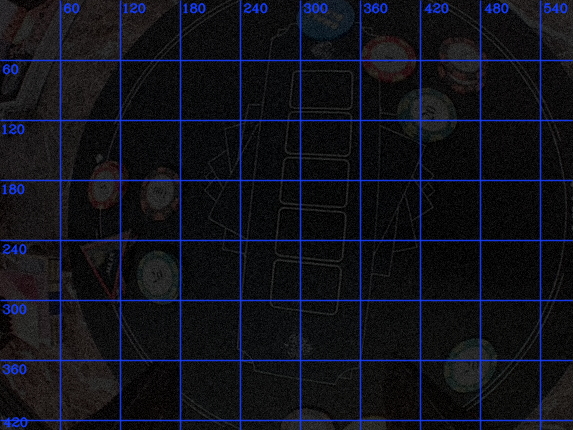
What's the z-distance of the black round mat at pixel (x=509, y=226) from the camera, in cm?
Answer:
17.8 cm
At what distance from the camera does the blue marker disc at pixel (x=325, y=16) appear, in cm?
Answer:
22.1 cm
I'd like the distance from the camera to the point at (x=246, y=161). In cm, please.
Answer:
22.4 cm
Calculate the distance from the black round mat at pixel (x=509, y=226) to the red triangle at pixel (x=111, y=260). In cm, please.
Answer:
30.3 cm
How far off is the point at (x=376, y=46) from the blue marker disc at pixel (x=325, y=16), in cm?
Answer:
5.4 cm
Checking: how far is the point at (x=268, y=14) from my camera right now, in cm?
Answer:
23.7 cm
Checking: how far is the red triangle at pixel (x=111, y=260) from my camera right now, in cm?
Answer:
23.0 cm
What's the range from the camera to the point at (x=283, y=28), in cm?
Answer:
23.2 cm
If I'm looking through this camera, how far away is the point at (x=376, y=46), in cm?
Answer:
20.2 cm
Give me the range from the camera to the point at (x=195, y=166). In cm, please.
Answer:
23.3 cm
